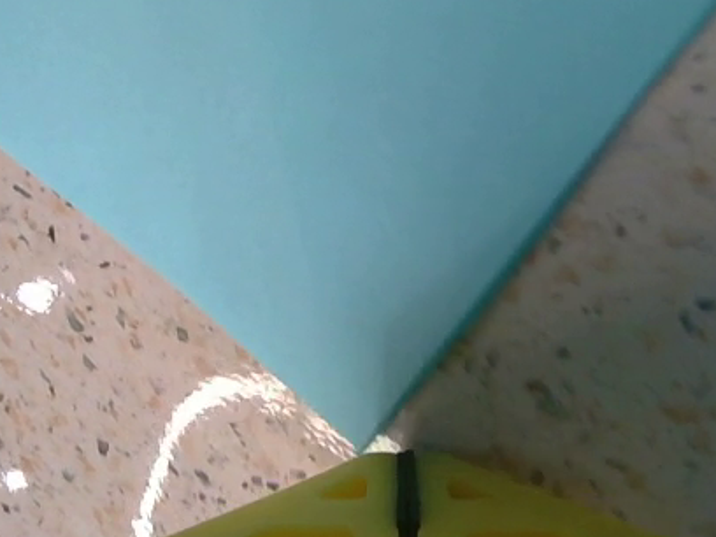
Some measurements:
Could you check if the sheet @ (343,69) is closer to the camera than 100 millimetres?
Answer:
Yes
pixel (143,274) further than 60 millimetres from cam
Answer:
Yes
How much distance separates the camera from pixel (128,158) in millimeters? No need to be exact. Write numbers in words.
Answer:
Ninety-seven millimetres
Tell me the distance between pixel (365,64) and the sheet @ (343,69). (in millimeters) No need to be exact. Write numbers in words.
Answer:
Three millimetres
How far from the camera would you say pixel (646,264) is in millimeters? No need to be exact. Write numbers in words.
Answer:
Seventy-one millimetres
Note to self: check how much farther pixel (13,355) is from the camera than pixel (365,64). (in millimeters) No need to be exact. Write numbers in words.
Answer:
Fifty-one millimetres
